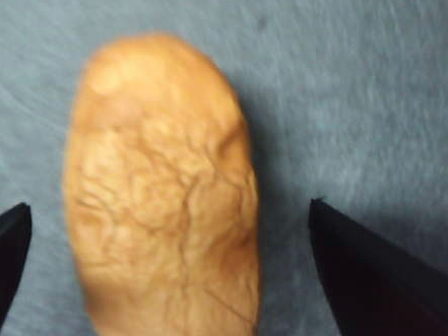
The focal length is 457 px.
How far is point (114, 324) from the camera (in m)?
0.111
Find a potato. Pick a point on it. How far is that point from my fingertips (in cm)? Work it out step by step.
Where the fingertips would meet: at (173, 217), depth ≈ 12.3 cm
Potato: at (162, 200), depth ≈ 11.2 cm
Ahead = object depth − fingertip depth = 11.2 − 12.3 = -1.1 cm
Right of the fingertips ≈ -0.3 cm
Down from the fingertips ≈ -0.7 cm
Total distance = √(ahead² + right² + down²) = √((-1.1)² + (-0.3)² + (-0.7)²) = 1.3 cm
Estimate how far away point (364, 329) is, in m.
0.095
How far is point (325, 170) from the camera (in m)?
0.157
